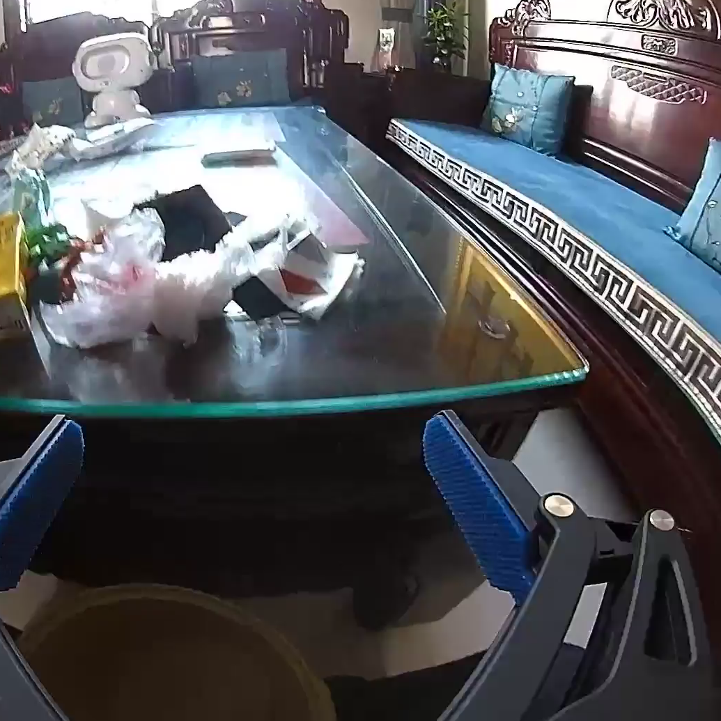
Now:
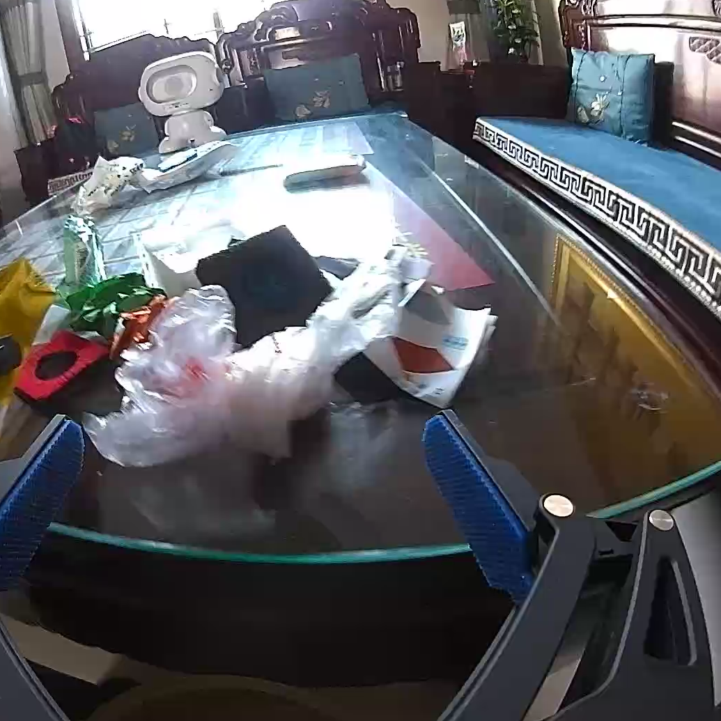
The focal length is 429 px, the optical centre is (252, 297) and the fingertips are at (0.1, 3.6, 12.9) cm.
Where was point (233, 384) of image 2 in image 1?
[159, 281]
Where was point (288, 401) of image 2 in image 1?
[199, 297]
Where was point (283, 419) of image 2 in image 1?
[194, 312]
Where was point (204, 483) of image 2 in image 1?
[129, 368]
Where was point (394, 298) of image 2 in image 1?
[283, 240]
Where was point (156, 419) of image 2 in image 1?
[100, 303]
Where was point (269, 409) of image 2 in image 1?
[185, 301]
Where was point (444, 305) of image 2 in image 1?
[324, 250]
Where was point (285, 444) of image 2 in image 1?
[194, 333]
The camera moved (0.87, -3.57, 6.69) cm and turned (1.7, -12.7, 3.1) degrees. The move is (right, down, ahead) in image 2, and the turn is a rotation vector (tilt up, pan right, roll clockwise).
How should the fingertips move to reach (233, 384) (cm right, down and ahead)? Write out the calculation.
In image 1: (159, 281)
Lens distortion: small
Without the rotation = (159, 281) rotated by (-1.7, 12.7, -3.1) degrees = (255, 296)
Shift in y = 296 - 384 = -88 px
Pixels from centre = 296 - 297 = -1 px
Depth = (focal length * move down - pixels from centre * move ahead) / shift = (429 * (-3.57) - (-1) * 6.69) / (-88) = (-1531.53 - (-6.69)) / (-88) = -1524.84 / (-88) = 17.3 cm
Right of the camera = (x - centre x) * depth / focal length = (233 - 252) * 17.3 / 429 = -0.8 cm
Down from the camera = (y - centre y) * depth / focal length = (384 - 297) * 17.3 / 429 = 3.5 cm
Offset = (right, down, depth) - fingertips = (-0.8, 3.5, 17.3) - (0.1, 3.6, 12.9) = (-0.9, -0.1, 4.4) cm
Between the fingers? no
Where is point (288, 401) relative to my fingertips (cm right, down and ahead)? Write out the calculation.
In image 1: (199, 297)
Lens distortion: small
Without the rotation = (199, 297) rotated by (-1.7, 12.7, -3.1) degrees = (295, 310)
Shift in y = 310 - 401 = -91 px
Pixels from centre = 310 - 297 = 13 px
Depth = (focal length * move down - pixels from centre * move ahead) / shift = (429 * (-3.57) - 13 * 6.69) / (-91) = (-1531.53 - 86.97) / (-91) = -1618.5 / (-91) = 17.8 cm
Right of the camera = (x - centre x) * depth / focal length = (288 - 252) * 17.8 / 429 = 1.5 cm
Down from the camera = (y - centre y) * depth / focal length = (401 - 297) * 17.8 / 429 = 4.3 cm
Offset = (right, down, depth) - fingertips = (1.5, 4.3, 17.8) - (0.1, 3.6, 12.9) = (1.4, 0.7, 4.9) cm
Between the fingers? no
